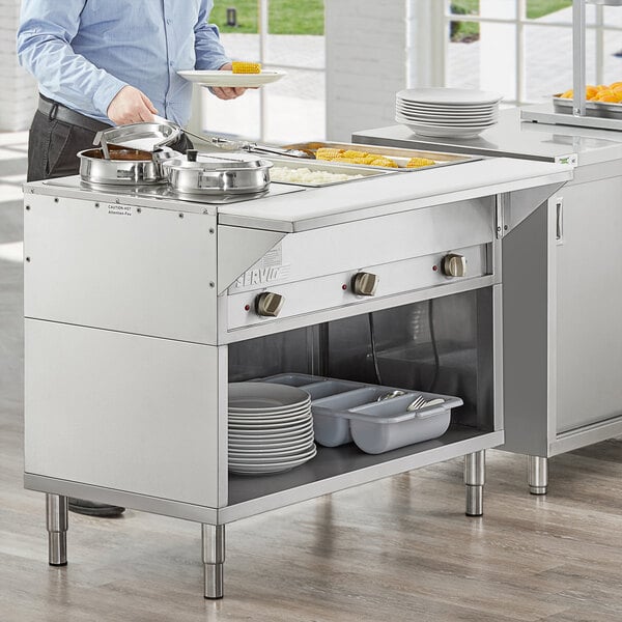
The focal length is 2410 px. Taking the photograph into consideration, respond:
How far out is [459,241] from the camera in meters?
5.92

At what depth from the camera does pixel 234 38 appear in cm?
1551

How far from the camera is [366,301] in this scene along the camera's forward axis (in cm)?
557

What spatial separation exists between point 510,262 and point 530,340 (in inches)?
8.6

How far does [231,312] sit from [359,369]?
1.63m

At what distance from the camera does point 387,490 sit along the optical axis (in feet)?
21.9

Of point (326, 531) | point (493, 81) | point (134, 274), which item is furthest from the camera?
point (493, 81)

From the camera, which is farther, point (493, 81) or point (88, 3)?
point (493, 81)

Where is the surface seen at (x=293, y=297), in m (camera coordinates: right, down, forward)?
(-0.04, -0.03, 5.31)

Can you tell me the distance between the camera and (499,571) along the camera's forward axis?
18.7 ft

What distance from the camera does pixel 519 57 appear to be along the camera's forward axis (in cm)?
1206

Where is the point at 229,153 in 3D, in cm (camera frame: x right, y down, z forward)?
(-19, -36, 553)

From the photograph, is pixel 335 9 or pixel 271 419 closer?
pixel 271 419

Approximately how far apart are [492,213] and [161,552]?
46.6 inches

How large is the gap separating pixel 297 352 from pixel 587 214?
2.95 feet

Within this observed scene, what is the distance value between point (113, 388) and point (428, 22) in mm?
7404

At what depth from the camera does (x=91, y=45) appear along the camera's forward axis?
6280 mm

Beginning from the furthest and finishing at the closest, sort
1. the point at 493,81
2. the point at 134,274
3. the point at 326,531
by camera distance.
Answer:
the point at 493,81 → the point at 326,531 → the point at 134,274

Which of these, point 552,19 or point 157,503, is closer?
point 157,503

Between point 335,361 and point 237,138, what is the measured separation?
794 centimetres

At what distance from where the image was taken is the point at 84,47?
20.6ft

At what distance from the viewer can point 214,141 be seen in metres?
5.99

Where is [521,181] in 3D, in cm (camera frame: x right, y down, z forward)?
(51, -31, 582)
